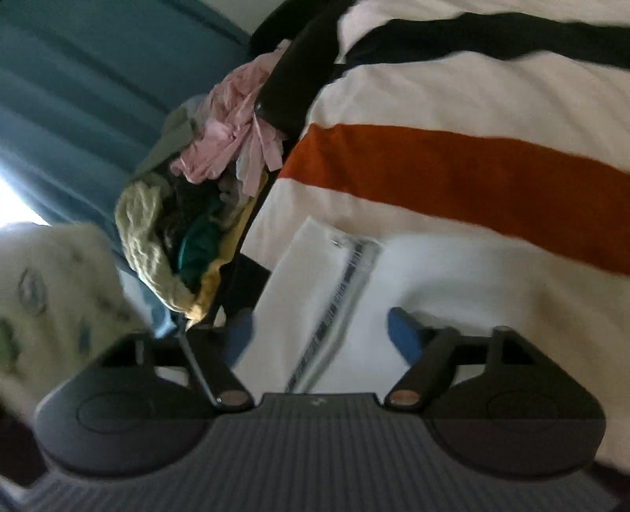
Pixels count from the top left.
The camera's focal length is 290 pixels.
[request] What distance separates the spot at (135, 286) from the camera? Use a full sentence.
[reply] Looking through the camera, the spot at (135, 286) is about 50.6 inches away.
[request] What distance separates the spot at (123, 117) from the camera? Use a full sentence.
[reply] Looking through the camera, the spot at (123, 117) is about 46.6 inches away.
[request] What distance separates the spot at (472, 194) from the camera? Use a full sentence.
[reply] Looking through the camera, the spot at (472, 194) is about 8.5 inches away.
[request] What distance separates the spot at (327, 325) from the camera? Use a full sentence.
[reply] Looking through the camera, the spot at (327, 325) is about 9.9 inches away.
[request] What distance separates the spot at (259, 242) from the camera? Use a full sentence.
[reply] Looking through the camera, the spot at (259, 242) is about 14.4 inches away.
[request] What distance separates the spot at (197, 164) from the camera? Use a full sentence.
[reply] Looking through the camera, the spot at (197, 164) is about 40.0 inches away.
